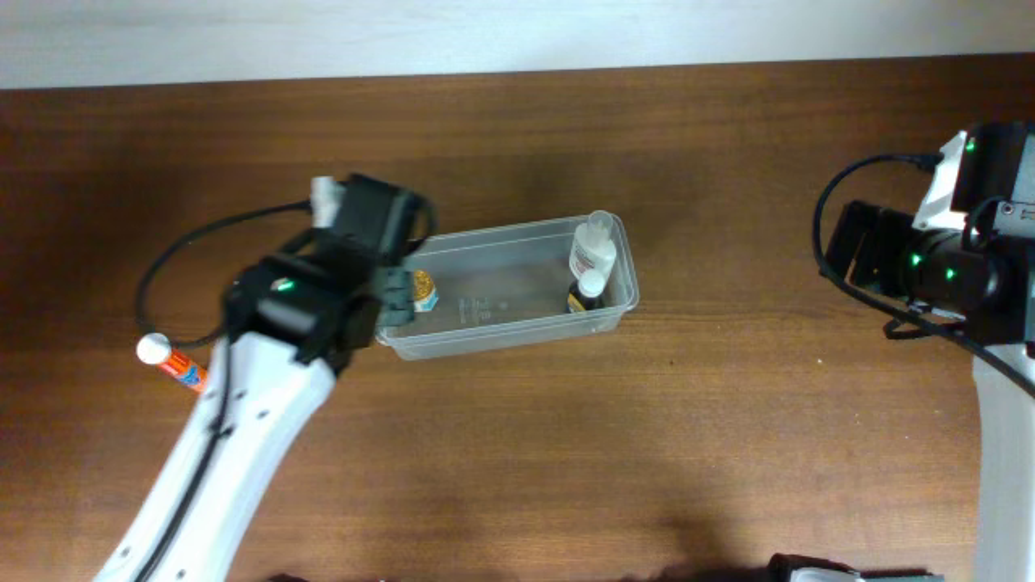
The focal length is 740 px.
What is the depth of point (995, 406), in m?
0.421
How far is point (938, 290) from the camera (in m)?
0.506
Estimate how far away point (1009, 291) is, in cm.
41.1
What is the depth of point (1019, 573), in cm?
38.5
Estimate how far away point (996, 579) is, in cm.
40.0
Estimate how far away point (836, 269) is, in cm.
61.5
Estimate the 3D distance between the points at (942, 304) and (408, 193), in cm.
38.8
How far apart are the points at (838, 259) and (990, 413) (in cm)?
21.1
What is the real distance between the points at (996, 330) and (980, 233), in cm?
8.5
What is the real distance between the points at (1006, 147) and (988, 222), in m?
0.050
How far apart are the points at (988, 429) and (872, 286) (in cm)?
18.0
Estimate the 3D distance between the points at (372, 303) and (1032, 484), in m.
0.395
